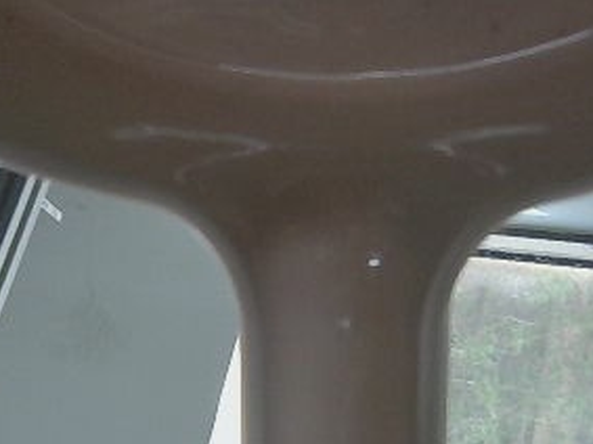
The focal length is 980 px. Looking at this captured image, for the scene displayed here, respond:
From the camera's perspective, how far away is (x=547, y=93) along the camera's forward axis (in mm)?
176

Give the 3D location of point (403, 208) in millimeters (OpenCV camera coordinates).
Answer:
(16, -2, 153)

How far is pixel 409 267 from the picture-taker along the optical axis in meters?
0.15

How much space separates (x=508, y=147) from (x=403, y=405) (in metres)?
0.05

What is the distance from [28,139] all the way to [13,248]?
2.101 ft

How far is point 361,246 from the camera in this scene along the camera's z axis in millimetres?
149

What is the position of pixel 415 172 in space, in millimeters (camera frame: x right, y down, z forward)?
(19, -8, 160)

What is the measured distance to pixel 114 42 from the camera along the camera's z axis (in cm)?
18.4

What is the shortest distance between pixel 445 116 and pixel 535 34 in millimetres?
27

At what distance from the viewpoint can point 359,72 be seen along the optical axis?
0.19 metres

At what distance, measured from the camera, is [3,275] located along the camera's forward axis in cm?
75.6

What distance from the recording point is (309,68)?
18.6 centimetres

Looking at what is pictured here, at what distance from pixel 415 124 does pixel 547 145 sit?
0.074ft

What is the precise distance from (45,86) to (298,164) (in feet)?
0.15

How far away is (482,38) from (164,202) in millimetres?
70

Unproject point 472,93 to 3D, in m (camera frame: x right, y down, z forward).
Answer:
(0.031, -0.023, 0.179)

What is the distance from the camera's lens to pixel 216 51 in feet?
0.61

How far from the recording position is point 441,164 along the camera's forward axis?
6.34 inches
